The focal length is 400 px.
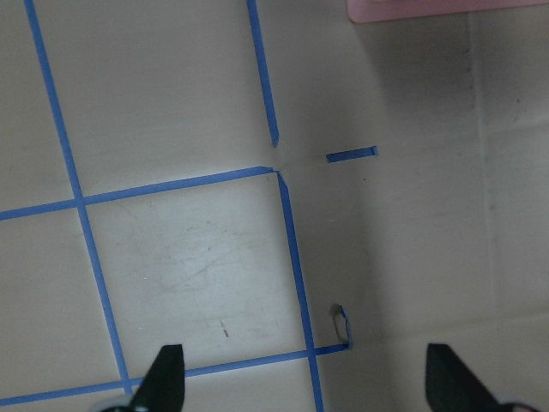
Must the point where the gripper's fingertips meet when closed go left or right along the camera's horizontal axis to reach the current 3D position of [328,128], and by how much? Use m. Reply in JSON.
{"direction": "right", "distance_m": 0.047}

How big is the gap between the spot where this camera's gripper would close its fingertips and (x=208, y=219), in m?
0.332

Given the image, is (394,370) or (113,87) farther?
(394,370)

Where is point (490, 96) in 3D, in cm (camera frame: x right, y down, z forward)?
(24.7, -12.9, 46.0)

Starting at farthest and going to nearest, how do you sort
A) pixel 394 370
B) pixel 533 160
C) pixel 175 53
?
pixel 394 370 → pixel 533 160 → pixel 175 53

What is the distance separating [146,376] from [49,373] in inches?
19.01

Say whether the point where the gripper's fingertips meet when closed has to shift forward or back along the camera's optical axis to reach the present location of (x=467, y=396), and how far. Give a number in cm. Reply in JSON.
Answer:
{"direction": "back", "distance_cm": 4.7}

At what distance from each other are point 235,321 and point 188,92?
0.281 m

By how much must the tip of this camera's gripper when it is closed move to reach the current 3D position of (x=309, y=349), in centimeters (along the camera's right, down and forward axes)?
(2.9, 12.3, 34.6)

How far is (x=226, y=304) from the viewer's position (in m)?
0.494

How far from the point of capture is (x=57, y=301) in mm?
489

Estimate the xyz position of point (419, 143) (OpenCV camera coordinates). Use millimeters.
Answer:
(168, -75, 467)

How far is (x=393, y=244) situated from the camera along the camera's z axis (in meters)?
0.486

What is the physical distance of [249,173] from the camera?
0.468m

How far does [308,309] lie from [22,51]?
1.455 feet

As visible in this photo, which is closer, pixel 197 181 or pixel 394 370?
pixel 197 181

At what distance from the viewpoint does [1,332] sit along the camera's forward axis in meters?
0.494

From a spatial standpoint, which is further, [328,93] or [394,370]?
[394,370]

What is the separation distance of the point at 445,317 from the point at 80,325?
45.8 centimetres

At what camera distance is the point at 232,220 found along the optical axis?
1.565 feet

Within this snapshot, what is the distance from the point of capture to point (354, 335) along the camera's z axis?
504 mm

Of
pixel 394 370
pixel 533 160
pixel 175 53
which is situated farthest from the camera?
pixel 394 370

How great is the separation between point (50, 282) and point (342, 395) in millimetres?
394

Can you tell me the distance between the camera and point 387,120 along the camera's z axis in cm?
46.2

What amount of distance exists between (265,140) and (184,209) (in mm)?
126

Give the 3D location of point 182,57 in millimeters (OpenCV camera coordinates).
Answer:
(-106, -168, 445)

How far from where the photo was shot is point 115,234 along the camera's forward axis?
18.78 inches
